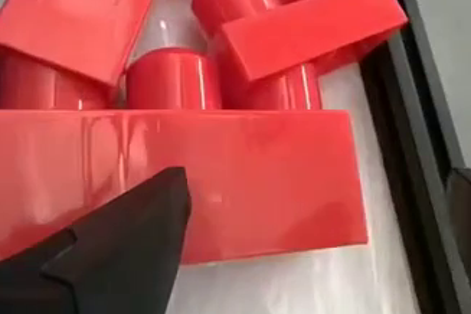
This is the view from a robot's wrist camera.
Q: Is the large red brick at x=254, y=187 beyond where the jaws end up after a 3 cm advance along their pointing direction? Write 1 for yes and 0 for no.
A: 0
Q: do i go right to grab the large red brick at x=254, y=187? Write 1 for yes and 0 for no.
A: 0
